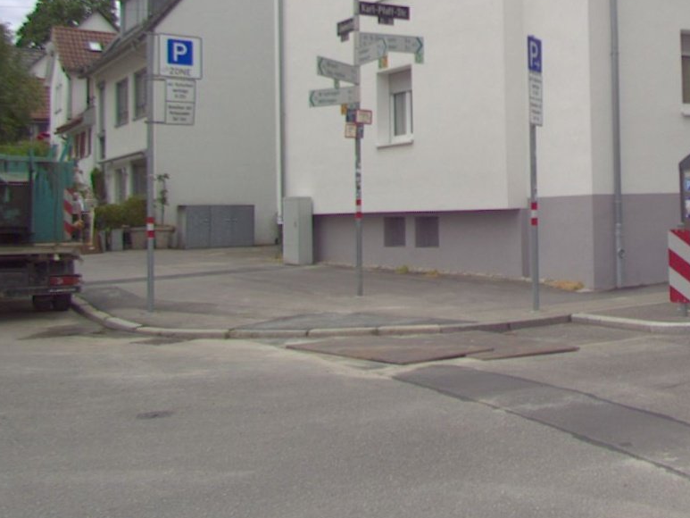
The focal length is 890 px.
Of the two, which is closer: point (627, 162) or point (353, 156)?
point (627, 162)

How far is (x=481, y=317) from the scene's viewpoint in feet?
35.9

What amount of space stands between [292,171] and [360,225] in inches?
106

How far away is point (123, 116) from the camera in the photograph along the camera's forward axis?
1184 inches

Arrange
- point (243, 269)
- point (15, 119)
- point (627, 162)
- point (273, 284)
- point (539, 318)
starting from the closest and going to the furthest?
point (539, 318) < point (627, 162) < point (273, 284) < point (243, 269) < point (15, 119)

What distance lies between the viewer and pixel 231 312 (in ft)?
43.9

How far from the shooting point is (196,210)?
28.4m

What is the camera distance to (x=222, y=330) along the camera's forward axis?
37.9 ft

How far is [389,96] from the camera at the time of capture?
667 inches

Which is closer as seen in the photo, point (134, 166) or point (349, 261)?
point (349, 261)

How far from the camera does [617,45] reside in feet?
40.2

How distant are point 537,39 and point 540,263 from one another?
336cm

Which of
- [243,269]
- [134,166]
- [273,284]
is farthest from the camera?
[134,166]

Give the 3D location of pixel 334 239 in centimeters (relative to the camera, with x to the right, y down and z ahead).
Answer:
(-17, -39, 1907)

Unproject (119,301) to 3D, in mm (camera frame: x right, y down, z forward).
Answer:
(-3578, 633, 15914)

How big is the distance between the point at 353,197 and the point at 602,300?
6.99 metres

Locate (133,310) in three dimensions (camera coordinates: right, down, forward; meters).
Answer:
(-3.06, 0.70, 14.50)

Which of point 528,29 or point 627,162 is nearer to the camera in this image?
point 627,162

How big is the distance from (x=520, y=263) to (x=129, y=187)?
750 inches

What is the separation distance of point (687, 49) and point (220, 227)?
17.4 m

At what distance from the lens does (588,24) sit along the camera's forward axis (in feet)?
39.8

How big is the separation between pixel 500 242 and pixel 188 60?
5400mm

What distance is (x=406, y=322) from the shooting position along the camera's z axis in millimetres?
10909
